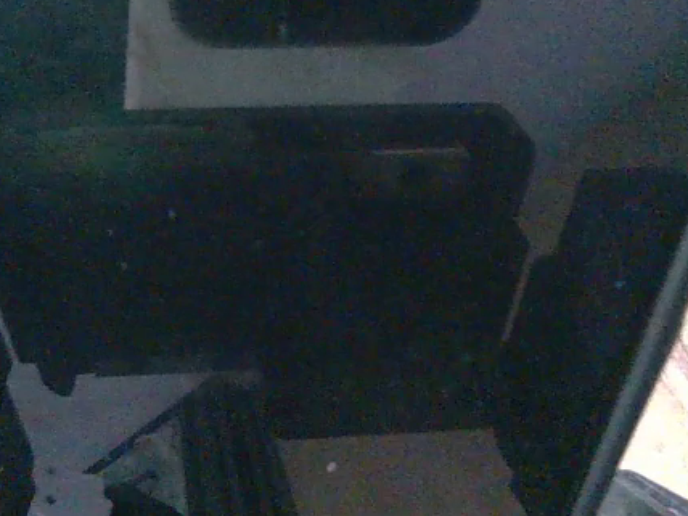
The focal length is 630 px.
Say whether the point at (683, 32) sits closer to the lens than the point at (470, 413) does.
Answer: yep
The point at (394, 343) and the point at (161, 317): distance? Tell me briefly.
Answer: A string stretched from the point at (394, 343) to the point at (161, 317) would measure 2.3 cm.
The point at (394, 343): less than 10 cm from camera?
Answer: yep
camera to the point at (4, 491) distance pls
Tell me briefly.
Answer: In camera coordinates, the point at (4, 491) has a depth of 6.6 cm.
